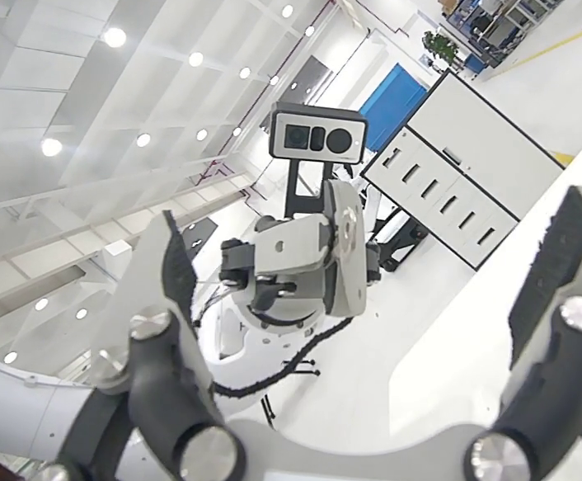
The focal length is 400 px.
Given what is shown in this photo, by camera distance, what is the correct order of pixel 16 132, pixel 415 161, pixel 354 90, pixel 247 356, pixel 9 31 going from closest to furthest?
1. pixel 247 356
2. pixel 415 161
3. pixel 9 31
4. pixel 16 132
5. pixel 354 90

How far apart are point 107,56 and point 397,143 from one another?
328.7cm

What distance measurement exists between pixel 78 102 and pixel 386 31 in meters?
4.014

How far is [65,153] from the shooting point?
169.31 inches

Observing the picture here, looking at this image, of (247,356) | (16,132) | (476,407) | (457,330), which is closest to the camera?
(247,356)

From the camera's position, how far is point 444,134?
173.7cm

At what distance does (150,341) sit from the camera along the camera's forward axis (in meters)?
0.085

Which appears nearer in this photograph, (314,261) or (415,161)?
(314,261)

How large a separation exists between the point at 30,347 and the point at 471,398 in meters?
5.678

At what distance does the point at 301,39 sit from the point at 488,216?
493.6cm

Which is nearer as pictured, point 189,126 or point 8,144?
point 8,144

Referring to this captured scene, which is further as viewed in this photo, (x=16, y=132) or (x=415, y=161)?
(x=16, y=132)

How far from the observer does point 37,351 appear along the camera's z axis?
5.008 metres

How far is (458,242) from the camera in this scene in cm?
189.9

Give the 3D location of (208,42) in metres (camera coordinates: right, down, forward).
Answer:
(-0.962, -2.400, 4.649)

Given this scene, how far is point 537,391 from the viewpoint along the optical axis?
6.5cm

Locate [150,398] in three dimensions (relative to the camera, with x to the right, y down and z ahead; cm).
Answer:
(-2.4, 2.7, 7.6)

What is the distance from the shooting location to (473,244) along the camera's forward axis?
1.885 metres

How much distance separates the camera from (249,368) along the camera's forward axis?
0.291 metres

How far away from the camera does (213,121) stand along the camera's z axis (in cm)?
588.5

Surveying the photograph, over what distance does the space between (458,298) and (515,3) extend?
5.196 metres

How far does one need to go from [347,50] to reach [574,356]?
6.205 meters

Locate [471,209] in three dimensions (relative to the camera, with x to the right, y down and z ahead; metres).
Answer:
(0.890, -0.152, 1.831)
